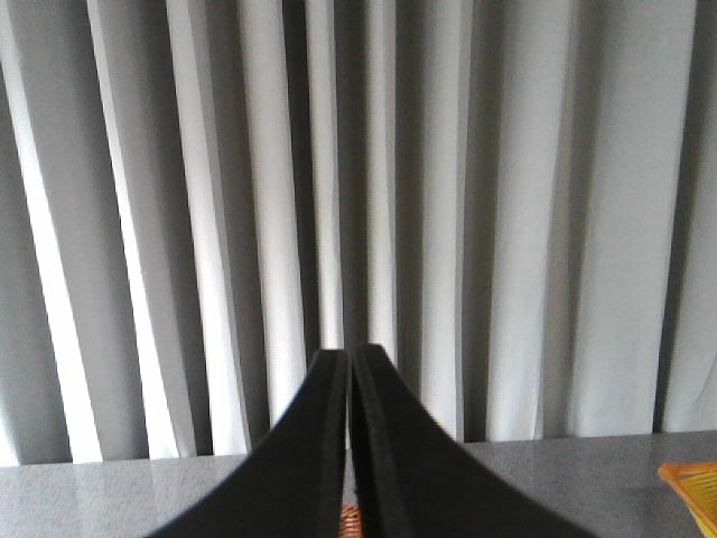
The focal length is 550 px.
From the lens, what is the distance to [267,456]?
7.3 cm

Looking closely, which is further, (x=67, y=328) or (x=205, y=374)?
(x=205, y=374)

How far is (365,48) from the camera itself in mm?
697

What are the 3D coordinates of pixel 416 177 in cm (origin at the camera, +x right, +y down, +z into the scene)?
(7.9, -9.2, 75.6)

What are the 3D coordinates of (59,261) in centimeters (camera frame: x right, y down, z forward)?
(-39.5, 2.3, 73.2)

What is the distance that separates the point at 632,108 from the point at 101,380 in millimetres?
827

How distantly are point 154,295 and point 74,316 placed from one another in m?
0.110

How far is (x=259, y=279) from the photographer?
0.816 meters

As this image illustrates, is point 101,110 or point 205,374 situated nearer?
point 101,110

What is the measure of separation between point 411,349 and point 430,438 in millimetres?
771

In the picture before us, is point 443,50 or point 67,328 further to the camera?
point 67,328

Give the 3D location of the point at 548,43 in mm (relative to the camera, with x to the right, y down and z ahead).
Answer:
(233, -248, 682)

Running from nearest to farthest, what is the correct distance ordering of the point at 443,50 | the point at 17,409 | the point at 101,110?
the point at 443,50, the point at 101,110, the point at 17,409

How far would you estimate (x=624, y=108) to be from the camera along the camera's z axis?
73.1 centimetres

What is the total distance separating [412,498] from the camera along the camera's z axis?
0.064 metres

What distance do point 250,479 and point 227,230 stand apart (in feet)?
2.351

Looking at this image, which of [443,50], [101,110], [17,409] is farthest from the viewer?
[17,409]

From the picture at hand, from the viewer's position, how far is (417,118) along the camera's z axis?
0.731 meters

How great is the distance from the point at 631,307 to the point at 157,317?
679 millimetres

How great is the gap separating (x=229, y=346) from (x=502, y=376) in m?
0.409

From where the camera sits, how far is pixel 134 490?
76.5 centimetres

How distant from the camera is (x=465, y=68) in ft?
2.262

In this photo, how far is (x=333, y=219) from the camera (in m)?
0.746
